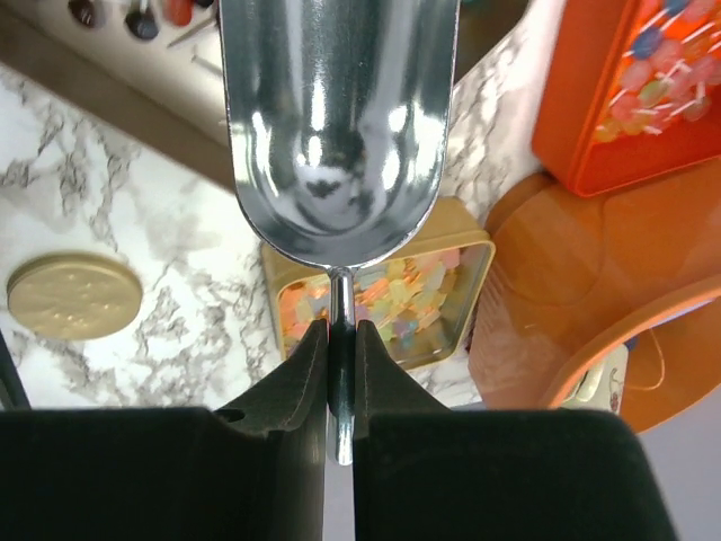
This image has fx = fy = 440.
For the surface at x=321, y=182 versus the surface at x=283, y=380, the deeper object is the surface at x=321, y=182.
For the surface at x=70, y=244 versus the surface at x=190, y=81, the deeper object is the surface at x=70, y=244.
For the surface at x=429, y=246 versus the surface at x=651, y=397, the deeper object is the surface at x=651, y=397.
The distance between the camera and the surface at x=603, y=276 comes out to 12.1 inches.
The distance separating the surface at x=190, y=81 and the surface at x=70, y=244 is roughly 5.6 inches.
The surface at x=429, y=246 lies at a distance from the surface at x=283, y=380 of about 10.2 inches.
